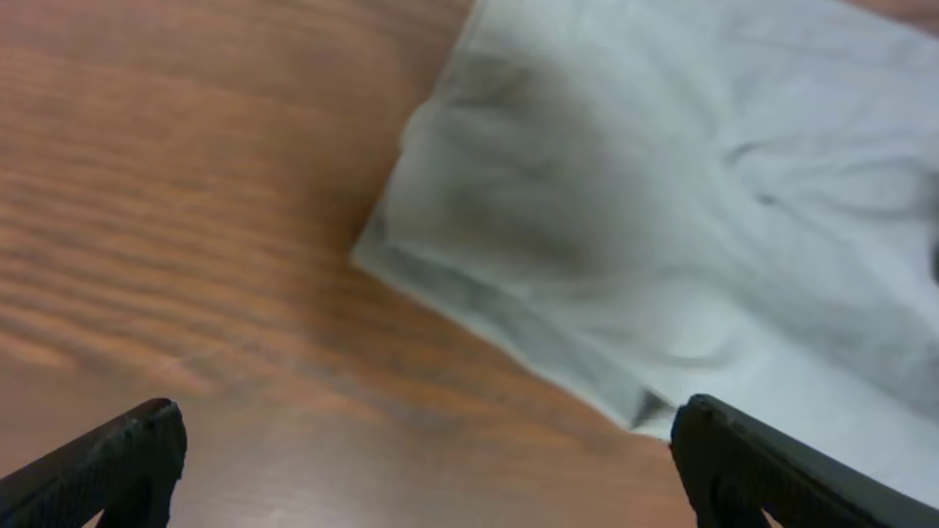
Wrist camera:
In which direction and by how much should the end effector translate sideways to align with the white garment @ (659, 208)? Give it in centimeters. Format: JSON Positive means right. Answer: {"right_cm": 11.8}
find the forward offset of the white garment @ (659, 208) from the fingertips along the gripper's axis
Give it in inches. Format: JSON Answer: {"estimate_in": 7.0}
